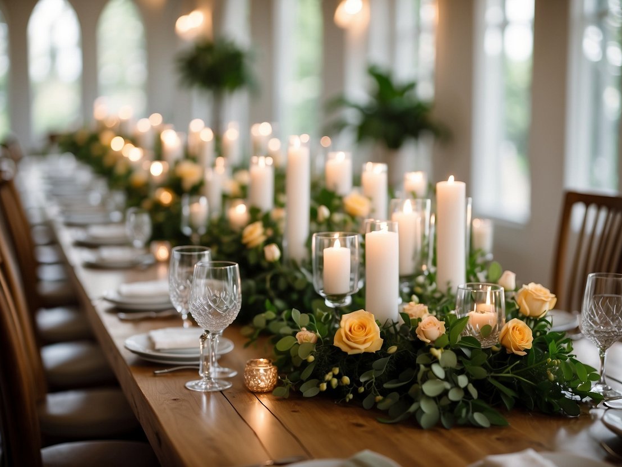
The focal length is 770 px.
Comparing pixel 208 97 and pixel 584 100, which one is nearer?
pixel 584 100

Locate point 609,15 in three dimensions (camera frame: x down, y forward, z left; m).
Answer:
(-1.23, 4.37, -1.69)

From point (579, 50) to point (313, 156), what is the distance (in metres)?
1.93

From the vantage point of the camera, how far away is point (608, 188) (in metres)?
4.50

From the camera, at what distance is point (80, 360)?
2627mm

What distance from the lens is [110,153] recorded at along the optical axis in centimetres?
510

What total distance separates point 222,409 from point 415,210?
69 centimetres

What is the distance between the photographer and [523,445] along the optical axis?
1236 millimetres

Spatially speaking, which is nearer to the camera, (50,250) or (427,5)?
(50,250)

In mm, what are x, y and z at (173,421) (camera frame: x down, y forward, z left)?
(324, 1332, 237)

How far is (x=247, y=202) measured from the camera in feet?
9.10

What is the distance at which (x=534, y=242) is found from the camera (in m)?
5.02

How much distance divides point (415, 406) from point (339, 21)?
3716mm

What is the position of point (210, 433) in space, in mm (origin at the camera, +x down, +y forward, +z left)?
(332, 1284, 168)

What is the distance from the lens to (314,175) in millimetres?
3404

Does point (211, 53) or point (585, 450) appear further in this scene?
point (211, 53)

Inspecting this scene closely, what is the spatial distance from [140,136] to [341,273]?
147 inches

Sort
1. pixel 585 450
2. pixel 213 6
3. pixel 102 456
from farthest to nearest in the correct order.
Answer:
pixel 213 6
pixel 102 456
pixel 585 450

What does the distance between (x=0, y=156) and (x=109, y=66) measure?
6.63 meters

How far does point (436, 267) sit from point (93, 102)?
1145cm

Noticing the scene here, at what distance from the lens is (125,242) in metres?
3.27

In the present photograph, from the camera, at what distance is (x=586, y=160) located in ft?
15.5

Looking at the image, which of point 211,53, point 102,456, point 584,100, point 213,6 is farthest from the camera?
point 213,6
